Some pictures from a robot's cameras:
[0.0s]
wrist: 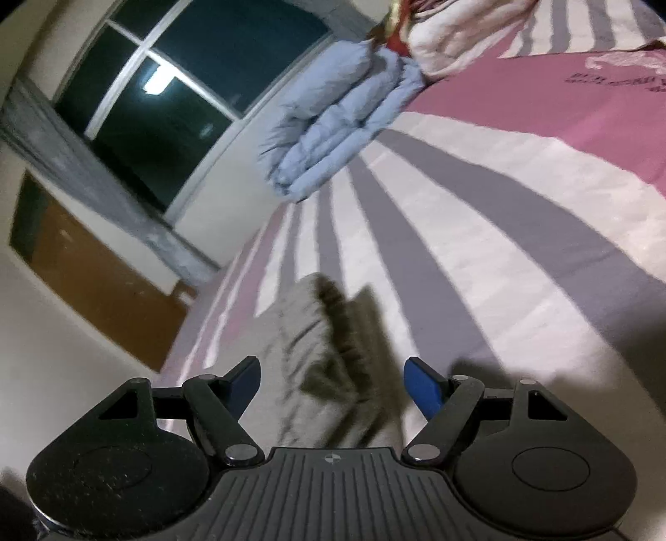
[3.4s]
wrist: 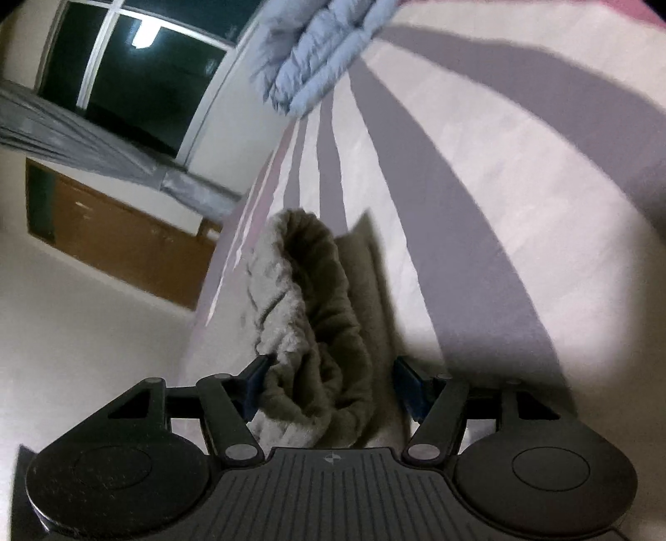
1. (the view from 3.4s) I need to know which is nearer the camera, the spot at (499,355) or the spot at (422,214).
The spot at (499,355)
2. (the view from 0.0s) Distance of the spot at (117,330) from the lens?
209.5 cm
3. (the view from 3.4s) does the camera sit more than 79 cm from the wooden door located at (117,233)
Yes
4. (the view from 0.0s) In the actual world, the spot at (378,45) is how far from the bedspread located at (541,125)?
66.2 cm
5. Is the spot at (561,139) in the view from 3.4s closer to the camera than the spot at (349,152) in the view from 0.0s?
Yes
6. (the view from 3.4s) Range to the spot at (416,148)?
21.6 cm
